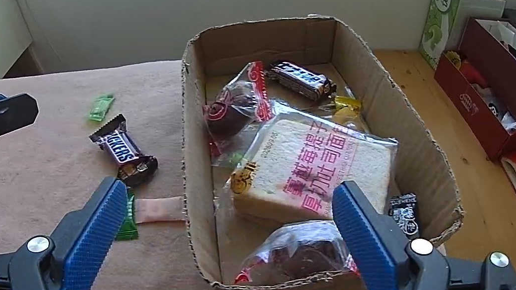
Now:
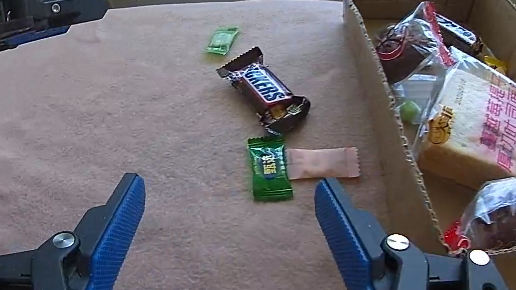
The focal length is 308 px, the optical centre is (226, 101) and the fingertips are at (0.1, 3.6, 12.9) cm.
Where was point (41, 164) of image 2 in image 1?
out of view
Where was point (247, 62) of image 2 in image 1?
[113, 128]
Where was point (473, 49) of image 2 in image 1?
[321, 93]
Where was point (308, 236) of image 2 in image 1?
[148, 266]
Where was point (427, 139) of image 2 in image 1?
[230, 190]
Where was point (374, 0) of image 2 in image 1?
[230, 57]
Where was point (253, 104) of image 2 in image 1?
[113, 163]
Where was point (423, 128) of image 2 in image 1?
[228, 180]
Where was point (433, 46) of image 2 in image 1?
[252, 105]
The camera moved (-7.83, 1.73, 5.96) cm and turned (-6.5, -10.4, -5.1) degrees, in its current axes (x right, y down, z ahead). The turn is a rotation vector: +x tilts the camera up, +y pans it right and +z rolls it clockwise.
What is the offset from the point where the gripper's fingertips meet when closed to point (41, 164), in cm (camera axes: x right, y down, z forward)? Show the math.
In image 1: out of view, so can't triangulate
Depth ≈ 23.3 cm
Right of the camera ≈ -16.4 cm
Down from the camera ≈ 5.7 cm
From the fingertips = (right, down, depth) − fingertips = (-16.4, 5.7, 23.3) − (0.1, 3.6, 12.9) = (-16.5, 2.1, 10.4) cm
Between the fingers? no
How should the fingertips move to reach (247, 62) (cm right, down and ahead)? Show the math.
In image 1: (113, 128)
Lens distortion: too large to triangulate
Depth ≈ 26.0 cm
Right of the camera = (x − centre x) × depth / focal length = (247 − 226) × 26.0 / 308 = 1.8 cm
Down from the camera = (y − centre y) × depth / focal length = (62 − 101) × 26.0 / 308 = -3.3 cm
From the fingertips = (right, down, depth) − fingertips = (1.8, -3.3, 26.0) − (0.1, 3.6, 12.9) = (1.7, -6.9, 13.1) cm
Between the fingers? no
